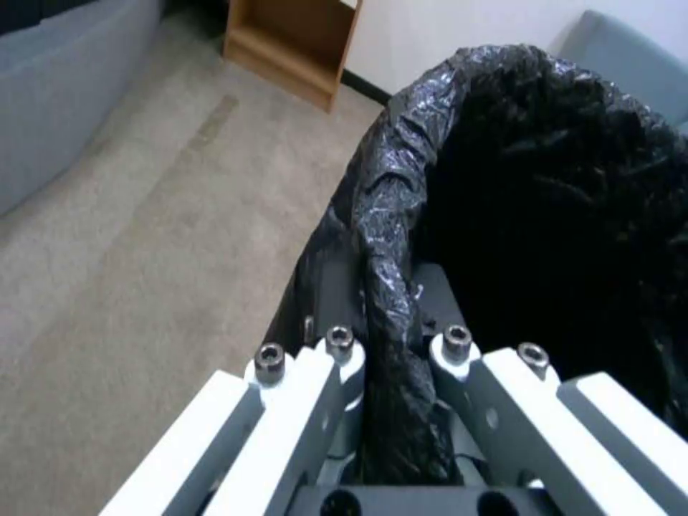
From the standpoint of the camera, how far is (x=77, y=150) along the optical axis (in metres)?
0.64

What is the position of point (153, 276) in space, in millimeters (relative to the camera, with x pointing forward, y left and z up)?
(566, 314, -24)

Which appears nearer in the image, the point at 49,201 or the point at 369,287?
the point at 369,287

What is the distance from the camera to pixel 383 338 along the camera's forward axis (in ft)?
0.31

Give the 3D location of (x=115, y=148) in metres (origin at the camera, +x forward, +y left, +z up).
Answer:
(0.705, 0.470, 0.165)

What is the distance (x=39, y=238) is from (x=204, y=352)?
28.4 centimetres

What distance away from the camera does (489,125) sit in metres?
0.17

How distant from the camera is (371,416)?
9.6 cm

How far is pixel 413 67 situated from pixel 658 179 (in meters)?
1.42

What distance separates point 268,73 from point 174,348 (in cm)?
90.5

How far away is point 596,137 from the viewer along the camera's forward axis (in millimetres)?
179

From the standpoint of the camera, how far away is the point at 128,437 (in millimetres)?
420

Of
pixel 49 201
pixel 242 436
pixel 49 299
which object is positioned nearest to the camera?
pixel 242 436

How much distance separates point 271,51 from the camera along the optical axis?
1207mm

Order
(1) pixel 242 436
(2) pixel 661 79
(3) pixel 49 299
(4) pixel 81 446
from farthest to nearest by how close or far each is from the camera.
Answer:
(2) pixel 661 79, (3) pixel 49 299, (4) pixel 81 446, (1) pixel 242 436

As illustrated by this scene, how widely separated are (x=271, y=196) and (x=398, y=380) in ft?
2.53

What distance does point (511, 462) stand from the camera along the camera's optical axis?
72mm

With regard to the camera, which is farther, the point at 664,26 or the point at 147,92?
the point at 664,26

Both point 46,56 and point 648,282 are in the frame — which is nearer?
point 648,282

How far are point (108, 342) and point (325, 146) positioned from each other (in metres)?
0.75

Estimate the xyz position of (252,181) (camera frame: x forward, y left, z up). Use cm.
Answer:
(82.9, 22.2, 13.4)

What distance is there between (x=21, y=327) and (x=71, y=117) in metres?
0.30

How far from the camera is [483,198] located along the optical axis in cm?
20.4
